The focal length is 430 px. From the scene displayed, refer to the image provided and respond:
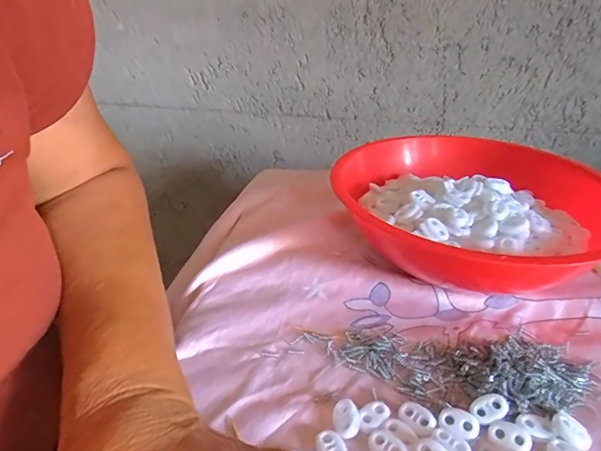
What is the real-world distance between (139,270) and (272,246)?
16.0 cm

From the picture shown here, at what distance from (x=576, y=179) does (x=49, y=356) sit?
1.414 feet

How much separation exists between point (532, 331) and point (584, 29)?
1.791ft

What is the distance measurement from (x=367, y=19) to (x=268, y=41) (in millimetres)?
154

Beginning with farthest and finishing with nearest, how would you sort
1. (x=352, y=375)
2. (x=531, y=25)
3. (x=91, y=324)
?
1. (x=531, y=25)
2. (x=352, y=375)
3. (x=91, y=324)

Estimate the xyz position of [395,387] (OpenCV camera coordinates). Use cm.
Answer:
(6.2, 10.5, 27.8)

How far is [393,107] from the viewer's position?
71.5cm

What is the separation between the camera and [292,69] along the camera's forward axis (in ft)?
2.28

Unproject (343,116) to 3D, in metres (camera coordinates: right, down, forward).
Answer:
(0.074, -0.184, 0.727)

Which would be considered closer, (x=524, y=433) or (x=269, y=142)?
(x=524, y=433)

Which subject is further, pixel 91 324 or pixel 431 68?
pixel 431 68

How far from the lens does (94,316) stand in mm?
224

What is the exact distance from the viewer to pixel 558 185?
403 mm

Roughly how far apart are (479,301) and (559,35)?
1.663ft

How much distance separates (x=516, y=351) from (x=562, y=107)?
55.4 cm

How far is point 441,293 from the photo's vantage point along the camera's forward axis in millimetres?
348

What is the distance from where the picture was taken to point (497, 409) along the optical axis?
25.0 centimetres

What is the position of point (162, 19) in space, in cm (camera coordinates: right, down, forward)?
(-20.9, -31.4, 67.6)

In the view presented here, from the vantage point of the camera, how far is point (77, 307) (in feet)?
0.76

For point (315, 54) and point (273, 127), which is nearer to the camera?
point (315, 54)

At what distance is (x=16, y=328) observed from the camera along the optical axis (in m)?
0.20

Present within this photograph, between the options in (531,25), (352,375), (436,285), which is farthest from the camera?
(531,25)

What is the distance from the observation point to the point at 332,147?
29.57 inches
